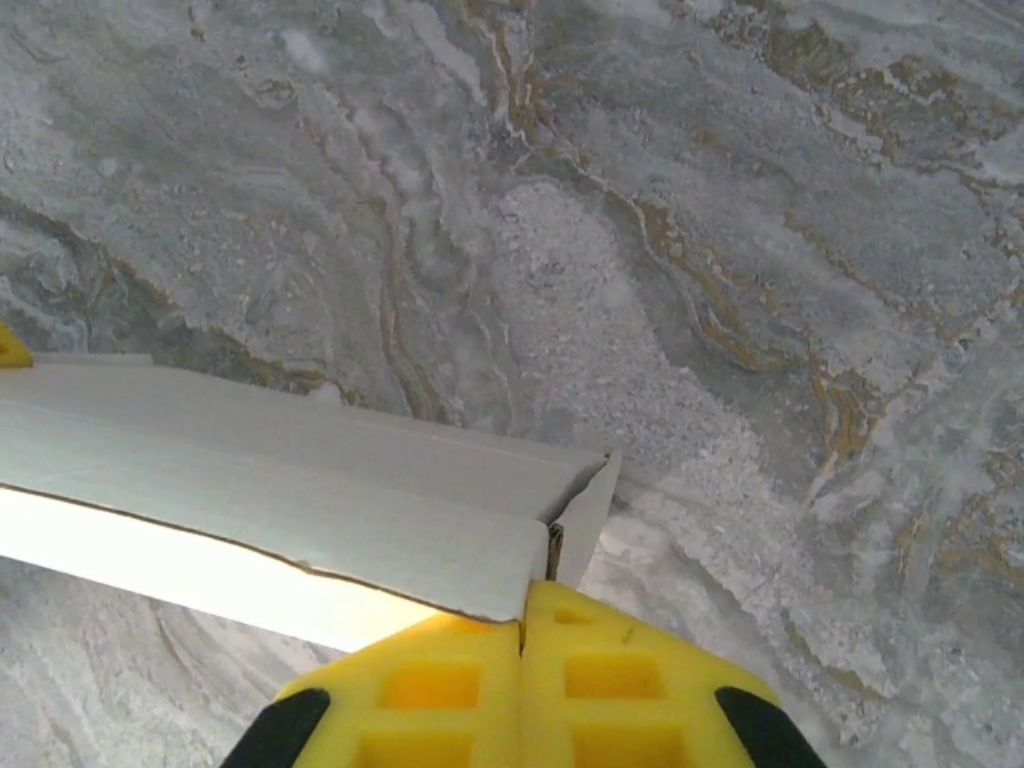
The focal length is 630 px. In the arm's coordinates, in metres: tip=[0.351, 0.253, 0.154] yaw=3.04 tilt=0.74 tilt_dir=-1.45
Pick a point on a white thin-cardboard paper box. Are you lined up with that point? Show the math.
White thin-cardboard paper box: at (304, 519)
Spot straight below the gripper: (598, 585)
Gap right in the image ~ -0.037 m
Gap up in the image ~ 0.016 m
Image right, in the arm's axes = (cos(yaw), sin(yaw)) = (cos(3.04), sin(3.04)) = (-0.995, 0.101)
Image up, in the arm's axes = (-sin(yaw), cos(yaw)) = (-0.101, -0.995)
Move = gap right * image right + gap up * image up = -0.037 * (-0.995, 0.101) + 0.016 * (-0.101, -0.995) = (0.035, -0.020) m
Goal = tip + move = (0.351, 0.253) + (0.035, -0.020) = (0.386, 0.233) m
Length of the move = sqrt(0.035**2 + (-0.020)**2) = 0.040 m
Lined up (within 0.02 m)? 0.040 >= 0.02, so no
